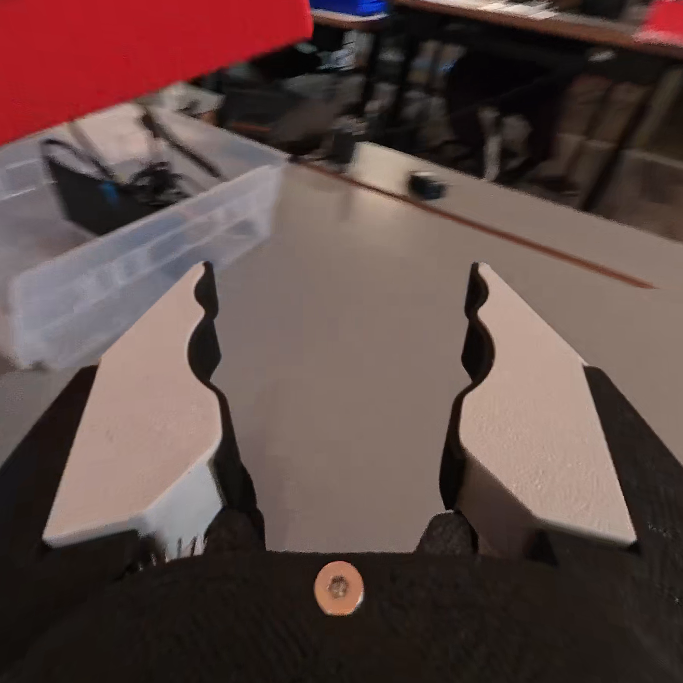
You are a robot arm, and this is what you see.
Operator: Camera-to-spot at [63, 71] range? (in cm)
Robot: It's 16.8 centimeters away.
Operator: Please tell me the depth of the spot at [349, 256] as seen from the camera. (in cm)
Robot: Roughly 49.0 centimeters.
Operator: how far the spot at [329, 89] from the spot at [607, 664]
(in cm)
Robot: 322.1 centimeters or so.
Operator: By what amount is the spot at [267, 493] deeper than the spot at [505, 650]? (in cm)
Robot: That's about 24.0 centimeters.
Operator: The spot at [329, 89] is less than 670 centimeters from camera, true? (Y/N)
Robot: Y.
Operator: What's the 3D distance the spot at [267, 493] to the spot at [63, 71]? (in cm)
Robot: My estimate is 25.6 centimeters.
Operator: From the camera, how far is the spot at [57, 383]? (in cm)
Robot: The depth is 32.7 centimeters.
